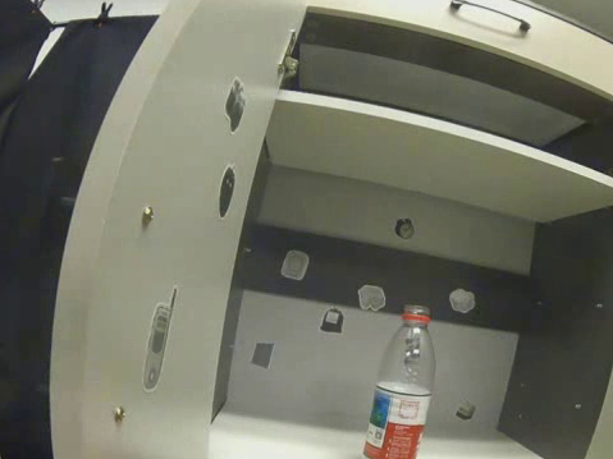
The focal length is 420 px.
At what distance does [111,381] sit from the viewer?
0.469ft

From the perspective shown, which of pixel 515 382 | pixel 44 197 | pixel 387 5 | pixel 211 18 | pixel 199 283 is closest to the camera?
pixel 211 18

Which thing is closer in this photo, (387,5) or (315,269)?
(387,5)

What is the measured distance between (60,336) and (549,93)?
61.1 centimetres

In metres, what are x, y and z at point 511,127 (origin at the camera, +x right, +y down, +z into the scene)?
(0.338, -0.211, 0.618)

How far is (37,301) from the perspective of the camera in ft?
2.203

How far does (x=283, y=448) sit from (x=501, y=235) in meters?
0.511

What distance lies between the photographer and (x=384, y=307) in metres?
0.617

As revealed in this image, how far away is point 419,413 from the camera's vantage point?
1.156 ft

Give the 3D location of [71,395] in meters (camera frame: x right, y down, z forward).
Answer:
(-0.086, 0.062, 0.117)

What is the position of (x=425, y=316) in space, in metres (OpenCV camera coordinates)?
(0.121, 0.099, 0.394)

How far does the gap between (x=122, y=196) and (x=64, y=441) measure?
10.5 centimetres

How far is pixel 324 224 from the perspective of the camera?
0.647 meters

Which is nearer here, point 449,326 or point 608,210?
point 608,210

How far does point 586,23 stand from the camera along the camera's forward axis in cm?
42.8

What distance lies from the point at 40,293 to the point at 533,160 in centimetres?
85.4

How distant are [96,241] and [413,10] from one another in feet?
1.568

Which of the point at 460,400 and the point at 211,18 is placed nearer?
the point at 211,18

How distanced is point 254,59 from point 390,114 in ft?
0.632

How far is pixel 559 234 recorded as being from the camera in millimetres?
567

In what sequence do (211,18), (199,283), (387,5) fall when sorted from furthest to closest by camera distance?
(387,5) → (199,283) → (211,18)

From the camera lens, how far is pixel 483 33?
1.393 ft

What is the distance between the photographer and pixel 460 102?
0.594 meters
